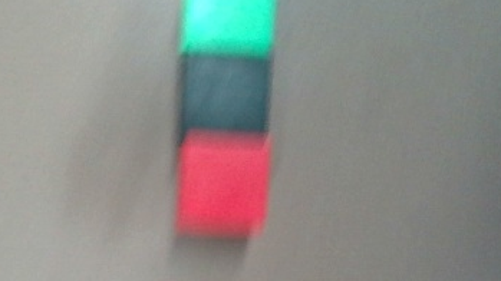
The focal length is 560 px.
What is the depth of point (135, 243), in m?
0.264
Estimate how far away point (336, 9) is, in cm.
25.6
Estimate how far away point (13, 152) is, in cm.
26.1
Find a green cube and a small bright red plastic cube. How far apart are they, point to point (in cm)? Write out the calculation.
Green cube: pixel (228, 3), depth ≈ 22.5 cm
Small bright red plastic cube: pixel (223, 194), depth ≈ 21.8 cm
Gap across the image ≈ 7.8 cm
Depth gap = 22.5 − 21.8 = 0.7 cm
Distance = √(gap across the image² + depth gap²) = √(7.8² + 0.7²) = 7.8 cm
